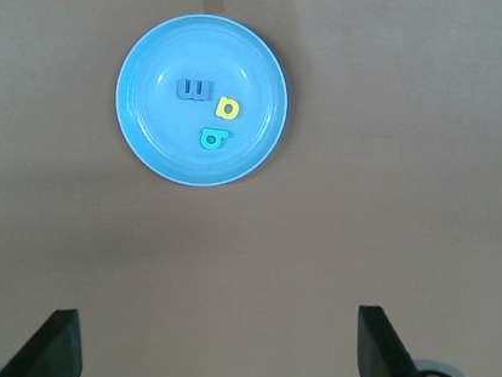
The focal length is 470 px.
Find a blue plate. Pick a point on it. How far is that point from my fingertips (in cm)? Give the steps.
Where the fingertips would meet: pixel (221, 316), depth ~ 16.4 cm
Blue plate: pixel (150, 140), depth ~ 56.1 cm
Forward = object depth - fingertip depth = 56.1 - 16.4 = 39.7 cm
Right of the fingertips ~ -10.9 cm
Down from the fingertips ~ -6.1 cm
Total distance = sqrt(forward**2 + right**2 + down**2) = sqrt(39.7**2 + (-10.9)**2 + (-6.1)**2) = 41.6 cm
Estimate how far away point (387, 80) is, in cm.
56.0
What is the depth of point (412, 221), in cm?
58.1
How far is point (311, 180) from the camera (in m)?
0.575
